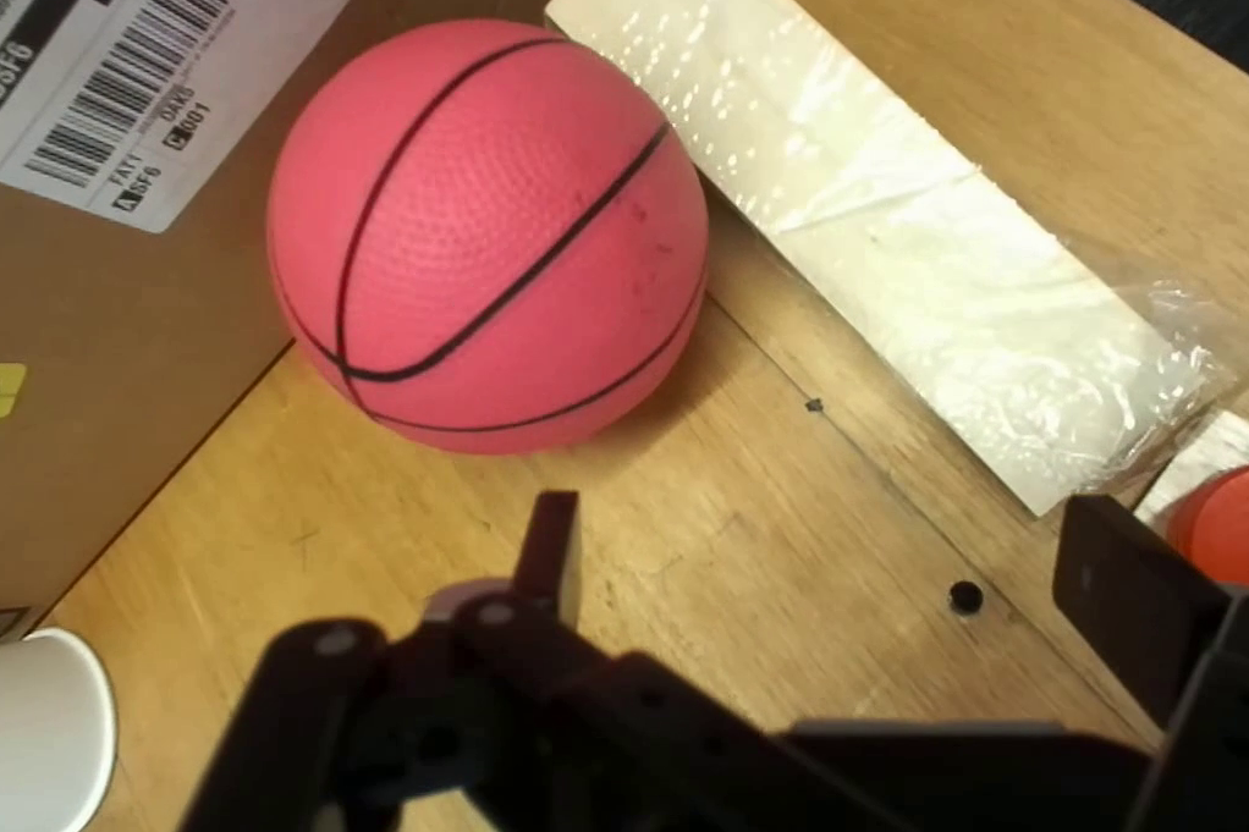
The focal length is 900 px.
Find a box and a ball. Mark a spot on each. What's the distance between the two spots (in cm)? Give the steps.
Box: at (125, 320), depth ~ 29.9 cm
Ball: at (493, 237), depth ~ 19.2 cm
Offset across the image ~ 14.2 cm
Depth offset = 29.9 - 19.2 = 10.7 cm
Total distance = sqrt(offset across the image**2 + depth offset**2) = sqrt(14.2**2 + 10.7**2) = 17.8 cm
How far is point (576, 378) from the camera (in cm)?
21.2
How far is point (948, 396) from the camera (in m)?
0.237
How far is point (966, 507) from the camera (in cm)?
25.1
